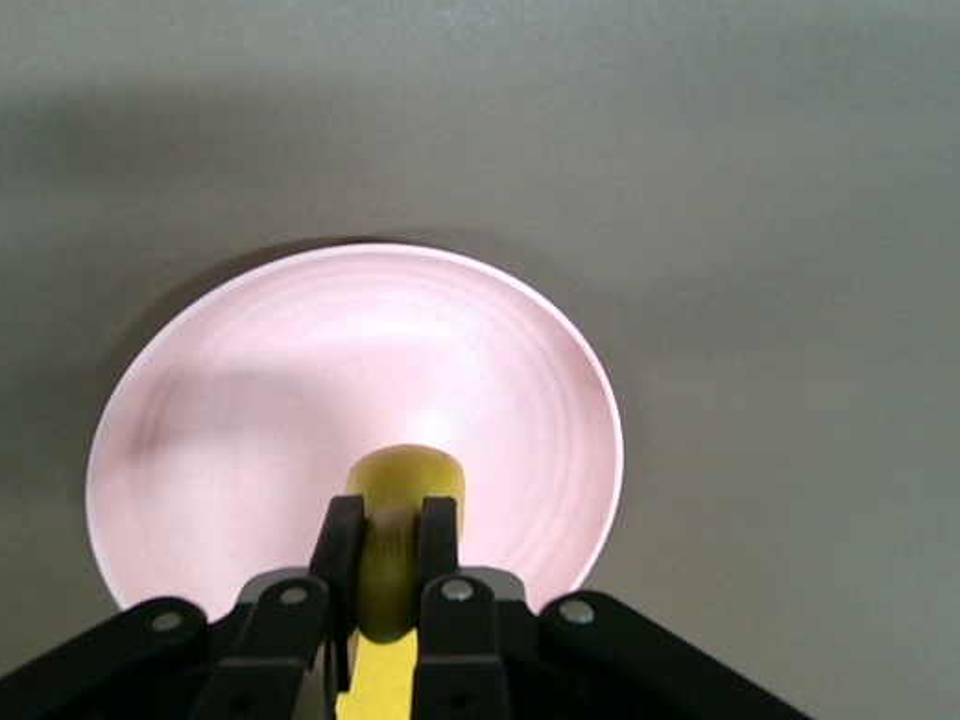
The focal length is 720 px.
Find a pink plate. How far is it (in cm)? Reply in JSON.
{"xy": [344, 351], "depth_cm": 26.7}
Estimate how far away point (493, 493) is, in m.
0.297
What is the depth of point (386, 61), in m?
0.243
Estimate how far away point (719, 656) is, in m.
0.357
